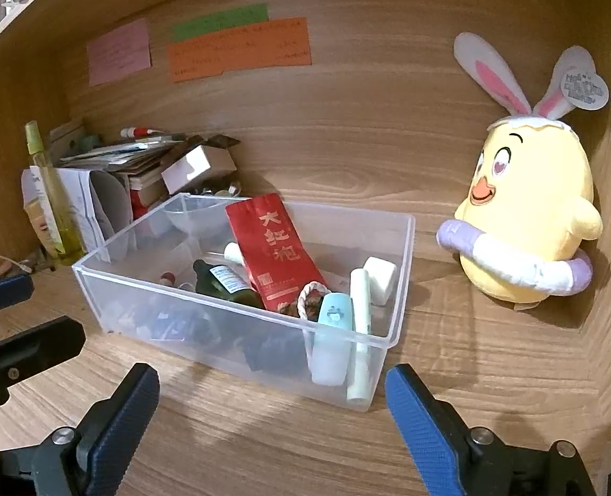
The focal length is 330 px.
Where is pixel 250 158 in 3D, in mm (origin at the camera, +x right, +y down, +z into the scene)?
(-74, -125, 438)

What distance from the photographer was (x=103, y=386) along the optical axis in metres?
0.211

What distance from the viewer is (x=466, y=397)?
19.9 cm

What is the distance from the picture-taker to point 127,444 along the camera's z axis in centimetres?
7.0

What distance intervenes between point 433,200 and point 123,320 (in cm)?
37.1

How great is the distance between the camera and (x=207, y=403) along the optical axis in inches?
8.06

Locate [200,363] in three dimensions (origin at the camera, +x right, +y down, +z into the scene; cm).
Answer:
(-8.2, 9.1, 23.8)

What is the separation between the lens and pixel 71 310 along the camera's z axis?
0.300 m

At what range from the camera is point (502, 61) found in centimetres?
25.5

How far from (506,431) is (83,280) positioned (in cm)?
35.3

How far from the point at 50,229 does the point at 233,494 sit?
42.6 centimetres

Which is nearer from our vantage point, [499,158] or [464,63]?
[499,158]

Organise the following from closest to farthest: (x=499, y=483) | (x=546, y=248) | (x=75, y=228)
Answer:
1. (x=499, y=483)
2. (x=546, y=248)
3. (x=75, y=228)

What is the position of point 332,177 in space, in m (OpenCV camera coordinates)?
(0.035, -0.091, 0.419)

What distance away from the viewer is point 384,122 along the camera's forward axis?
0.365 meters

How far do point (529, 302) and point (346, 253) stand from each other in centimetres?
18.8

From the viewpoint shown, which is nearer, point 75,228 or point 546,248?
point 546,248

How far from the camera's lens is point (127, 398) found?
79 mm

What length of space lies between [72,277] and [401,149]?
45.7cm

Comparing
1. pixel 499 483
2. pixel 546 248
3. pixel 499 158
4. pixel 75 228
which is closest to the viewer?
pixel 499 483

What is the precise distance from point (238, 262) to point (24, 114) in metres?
0.483

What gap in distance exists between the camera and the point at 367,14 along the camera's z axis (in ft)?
0.994

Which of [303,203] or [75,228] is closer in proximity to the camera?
[303,203]
